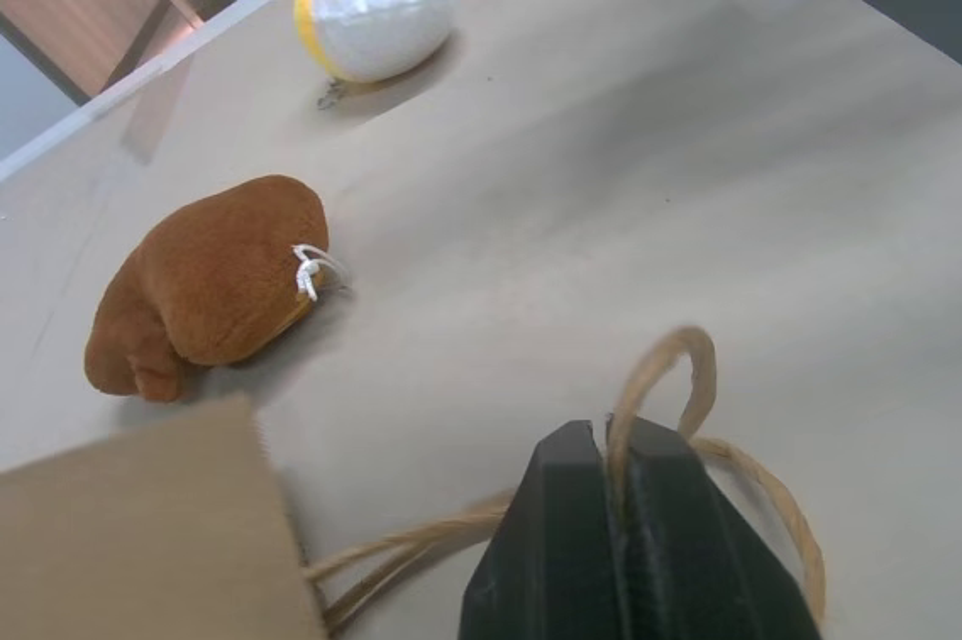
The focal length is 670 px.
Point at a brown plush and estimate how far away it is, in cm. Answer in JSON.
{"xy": [205, 292], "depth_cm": 20.5}
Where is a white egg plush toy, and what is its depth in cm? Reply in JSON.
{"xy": [366, 41], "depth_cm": 29.6}
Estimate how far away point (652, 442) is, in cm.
8.3
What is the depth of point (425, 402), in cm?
18.2
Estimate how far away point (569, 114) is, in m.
0.235
